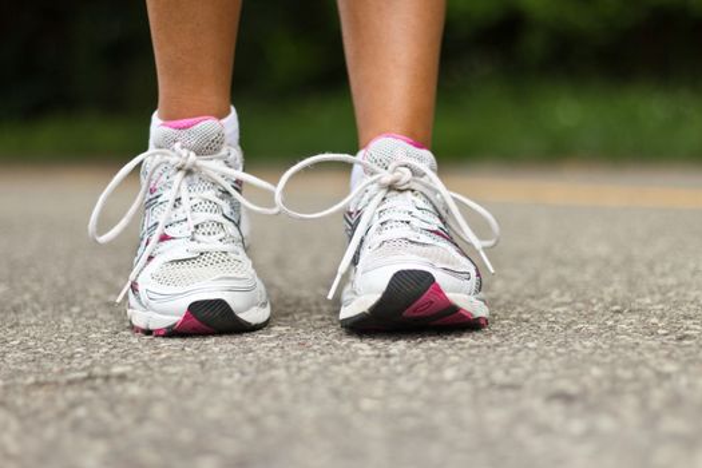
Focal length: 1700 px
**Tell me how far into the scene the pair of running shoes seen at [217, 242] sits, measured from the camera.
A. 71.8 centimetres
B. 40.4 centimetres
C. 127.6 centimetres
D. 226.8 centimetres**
C

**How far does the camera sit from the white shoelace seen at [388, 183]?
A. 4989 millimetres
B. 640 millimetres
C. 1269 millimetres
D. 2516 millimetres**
C

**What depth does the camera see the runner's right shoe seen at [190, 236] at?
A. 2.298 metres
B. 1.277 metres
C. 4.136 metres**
B

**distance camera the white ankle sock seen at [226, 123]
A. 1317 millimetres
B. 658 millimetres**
A

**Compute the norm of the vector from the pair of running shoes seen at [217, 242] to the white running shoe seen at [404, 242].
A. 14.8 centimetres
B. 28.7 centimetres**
A

